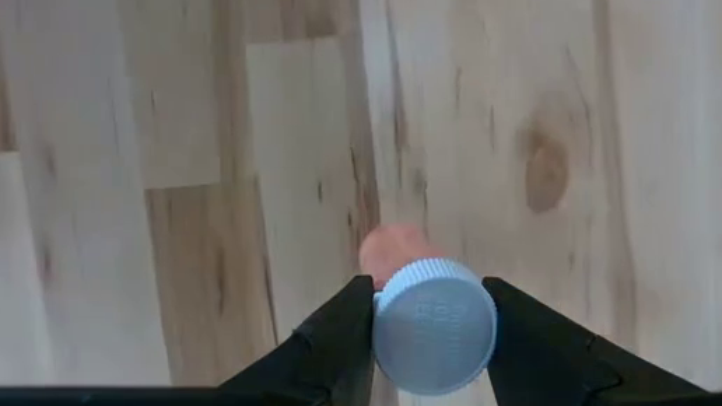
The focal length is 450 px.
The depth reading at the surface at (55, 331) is 18.0 centimetres.
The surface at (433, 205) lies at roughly 17.3 centimetres from the camera.
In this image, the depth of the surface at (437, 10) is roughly 16.9 centimetres.
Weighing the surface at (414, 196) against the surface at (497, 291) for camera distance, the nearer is the surface at (497, 291).
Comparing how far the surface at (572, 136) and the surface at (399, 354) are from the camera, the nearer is the surface at (399, 354).
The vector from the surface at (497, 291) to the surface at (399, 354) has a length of 2.5 centimetres.
